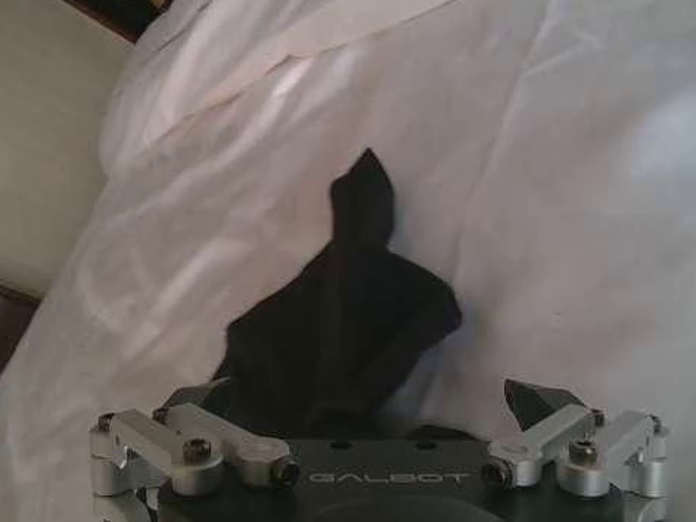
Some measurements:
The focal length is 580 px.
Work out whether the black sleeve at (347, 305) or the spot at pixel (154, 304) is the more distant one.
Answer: The spot at pixel (154, 304).
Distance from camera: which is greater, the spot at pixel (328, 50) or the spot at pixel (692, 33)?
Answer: The spot at pixel (328, 50).
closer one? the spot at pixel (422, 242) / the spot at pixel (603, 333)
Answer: The spot at pixel (603, 333).
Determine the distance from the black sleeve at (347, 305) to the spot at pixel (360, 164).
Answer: 119 millimeters.
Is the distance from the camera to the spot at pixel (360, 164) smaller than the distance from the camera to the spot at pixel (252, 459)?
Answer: No.
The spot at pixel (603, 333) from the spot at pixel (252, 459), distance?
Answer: 159 millimeters.
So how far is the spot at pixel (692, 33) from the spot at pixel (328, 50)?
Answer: 352 millimeters.
